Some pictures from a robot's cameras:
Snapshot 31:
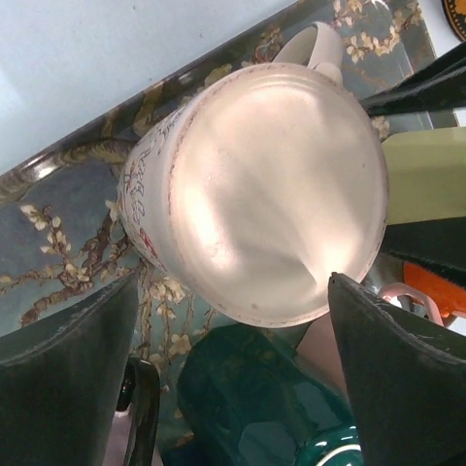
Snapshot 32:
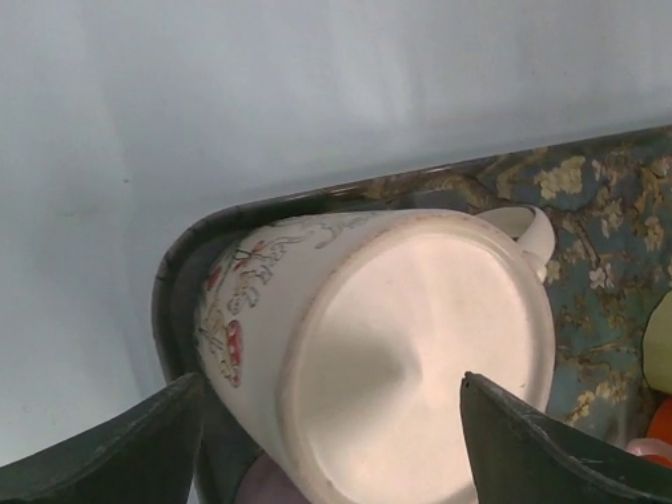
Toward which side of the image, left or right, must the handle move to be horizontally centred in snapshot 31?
Left
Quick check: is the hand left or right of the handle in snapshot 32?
Left
